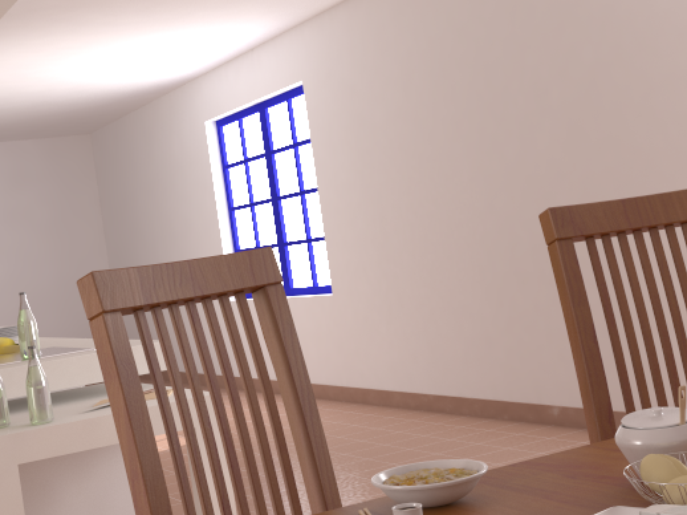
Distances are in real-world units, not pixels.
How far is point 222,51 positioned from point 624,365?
21.7ft

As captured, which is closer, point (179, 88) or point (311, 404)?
point (311, 404)

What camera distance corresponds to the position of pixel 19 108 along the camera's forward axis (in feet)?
31.0

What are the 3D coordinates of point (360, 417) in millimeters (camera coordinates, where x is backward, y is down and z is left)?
(-7029, 951, -96)

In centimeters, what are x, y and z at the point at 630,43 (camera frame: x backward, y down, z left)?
(-514, -92, -123)

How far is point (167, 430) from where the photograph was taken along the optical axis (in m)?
1.52

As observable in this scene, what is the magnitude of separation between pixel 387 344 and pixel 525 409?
52.9 inches

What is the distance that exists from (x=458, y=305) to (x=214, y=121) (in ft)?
11.5

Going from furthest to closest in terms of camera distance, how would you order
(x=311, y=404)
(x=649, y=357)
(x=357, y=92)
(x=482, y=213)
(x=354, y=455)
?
(x=357, y=92)
(x=482, y=213)
(x=354, y=455)
(x=649, y=357)
(x=311, y=404)

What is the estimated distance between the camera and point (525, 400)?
6.12 m

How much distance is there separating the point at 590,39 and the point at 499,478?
419 centimetres

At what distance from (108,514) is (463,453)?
2.10 meters

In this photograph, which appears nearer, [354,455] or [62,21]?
[354,455]

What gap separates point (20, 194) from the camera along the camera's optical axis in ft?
37.7

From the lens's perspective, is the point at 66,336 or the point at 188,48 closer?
the point at 188,48

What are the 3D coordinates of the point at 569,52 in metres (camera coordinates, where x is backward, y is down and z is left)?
(-5.48, -0.94, -1.04)

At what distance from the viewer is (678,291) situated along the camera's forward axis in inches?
201

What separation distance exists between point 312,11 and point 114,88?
8.06 feet

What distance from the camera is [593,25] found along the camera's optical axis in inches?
210

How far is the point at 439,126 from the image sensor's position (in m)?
6.47

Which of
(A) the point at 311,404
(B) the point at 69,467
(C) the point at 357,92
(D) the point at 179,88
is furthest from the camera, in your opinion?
(D) the point at 179,88

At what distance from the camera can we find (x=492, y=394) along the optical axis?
637 centimetres

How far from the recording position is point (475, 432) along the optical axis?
19.8ft
